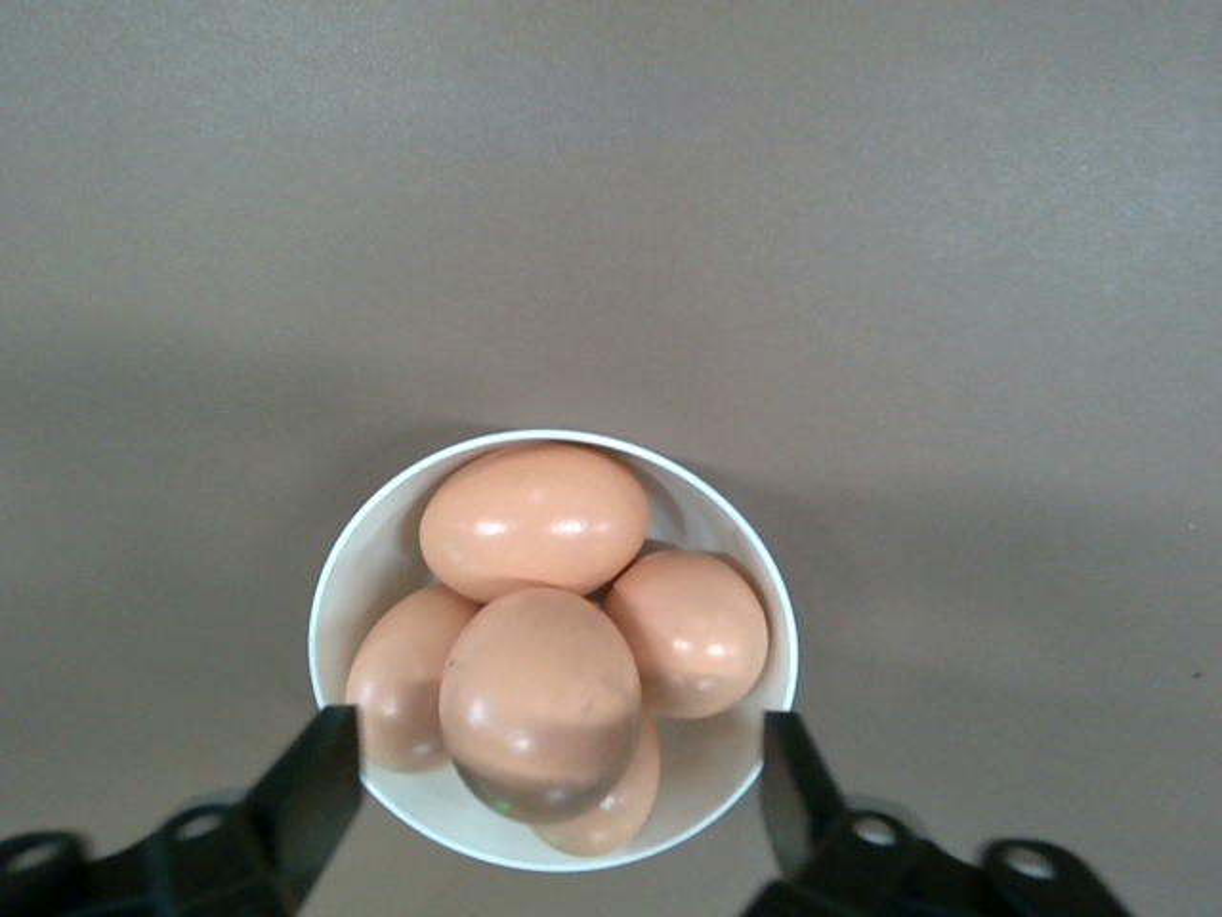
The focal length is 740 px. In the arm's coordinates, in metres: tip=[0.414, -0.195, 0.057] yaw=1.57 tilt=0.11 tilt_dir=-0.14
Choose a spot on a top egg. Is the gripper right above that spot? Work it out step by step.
Top egg: at (541, 702)
Going straight down, the gripper lands at: (567, 730)
Gap right in the picture ≈ -0.004 m
Gap up in the picture ≈ 0.010 m
Picture right, in the arm's axes = (cos(yaw), sin(yaw)) = (cos(1.57), sin(1.57)) = (0.001, 1.000)
Picture up, in the arm's axes = (-sin(yaw), cos(yaw)) = (-1.000, 0.001)
Move = gap right * picture right + gap up * picture up = -0.004 * (0.001, 1.000) + 0.010 * (-1.000, 0.001) = (-0.010, -0.004) m
Goal = tip + move = (0.414, -0.195) + (-0.010, -0.004) = (0.404, -0.199) m
Length of the move = sqrt((-0.010)^2 + (-0.004)^2) = 0.011 m
Lined up (within 0.02 m)? 0.011 < 0.02, so yes
